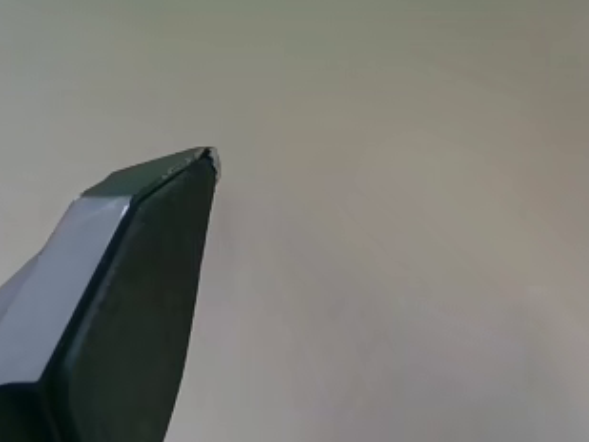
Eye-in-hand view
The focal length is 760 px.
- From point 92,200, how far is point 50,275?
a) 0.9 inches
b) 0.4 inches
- b
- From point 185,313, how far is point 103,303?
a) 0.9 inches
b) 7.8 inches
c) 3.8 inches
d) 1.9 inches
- a
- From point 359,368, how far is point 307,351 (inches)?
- 0.3 inches
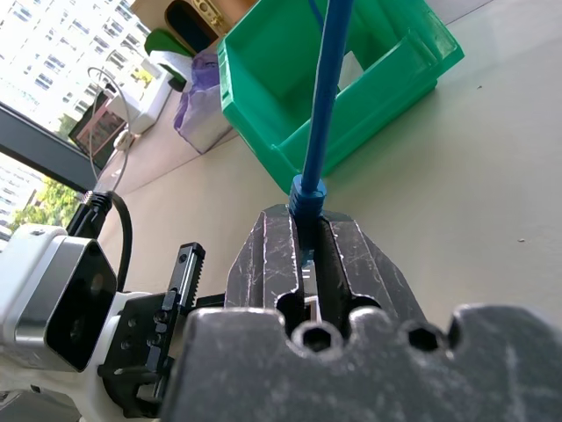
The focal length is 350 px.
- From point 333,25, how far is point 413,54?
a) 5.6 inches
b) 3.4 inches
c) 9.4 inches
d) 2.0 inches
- a
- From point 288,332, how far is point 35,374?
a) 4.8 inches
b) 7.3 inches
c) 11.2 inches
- a
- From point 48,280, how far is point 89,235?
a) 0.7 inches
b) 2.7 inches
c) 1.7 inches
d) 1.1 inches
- c
